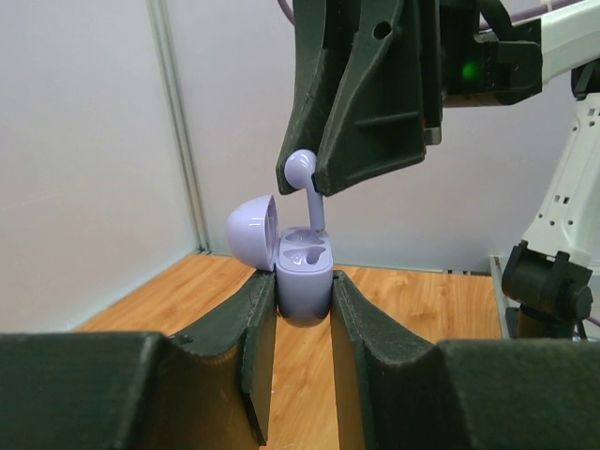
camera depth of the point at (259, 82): 82.8 centimeters.
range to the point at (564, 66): 32.2 centimeters.
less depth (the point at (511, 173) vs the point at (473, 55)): The point at (473, 55).
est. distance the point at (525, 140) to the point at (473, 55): 50.9 centimeters.
